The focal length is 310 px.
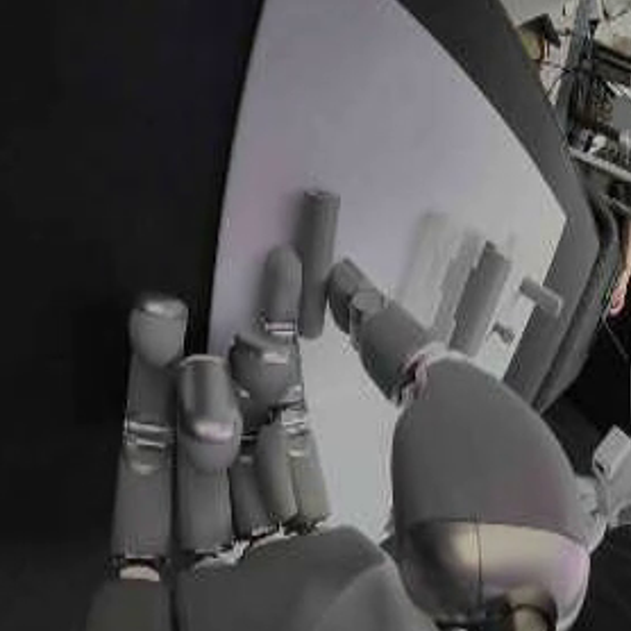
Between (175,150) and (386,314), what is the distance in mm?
84

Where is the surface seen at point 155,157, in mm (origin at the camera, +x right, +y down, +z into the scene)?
(-54, -43, 90)

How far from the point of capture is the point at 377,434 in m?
0.221

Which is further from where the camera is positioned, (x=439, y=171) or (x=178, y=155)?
(x=439, y=171)

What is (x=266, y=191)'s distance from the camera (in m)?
0.110

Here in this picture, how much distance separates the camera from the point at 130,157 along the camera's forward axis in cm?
8.6

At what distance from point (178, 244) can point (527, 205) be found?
0.867ft

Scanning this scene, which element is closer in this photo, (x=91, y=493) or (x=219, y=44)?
(x=219, y=44)

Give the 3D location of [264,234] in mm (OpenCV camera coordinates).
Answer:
(-20, -25, 116)

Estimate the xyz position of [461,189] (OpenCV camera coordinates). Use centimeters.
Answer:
(8.7, -6.2, 16.5)

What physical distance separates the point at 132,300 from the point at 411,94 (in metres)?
0.138

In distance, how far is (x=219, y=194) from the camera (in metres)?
0.106

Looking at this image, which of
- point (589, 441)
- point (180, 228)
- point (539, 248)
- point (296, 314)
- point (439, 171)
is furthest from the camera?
point (589, 441)

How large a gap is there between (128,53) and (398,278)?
148mm

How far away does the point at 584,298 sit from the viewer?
75.8 cm

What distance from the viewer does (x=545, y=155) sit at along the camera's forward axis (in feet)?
0.710

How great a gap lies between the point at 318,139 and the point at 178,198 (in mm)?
55

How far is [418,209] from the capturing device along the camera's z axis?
0.504 feet

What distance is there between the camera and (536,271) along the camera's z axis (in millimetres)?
283

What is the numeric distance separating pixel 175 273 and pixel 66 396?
0.064 meters

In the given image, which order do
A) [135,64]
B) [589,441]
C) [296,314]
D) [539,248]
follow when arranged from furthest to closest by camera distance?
[589,441], [539,248], [296,314], [135,64]

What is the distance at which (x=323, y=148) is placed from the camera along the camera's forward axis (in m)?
0.114

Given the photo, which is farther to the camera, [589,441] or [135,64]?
[589,441]
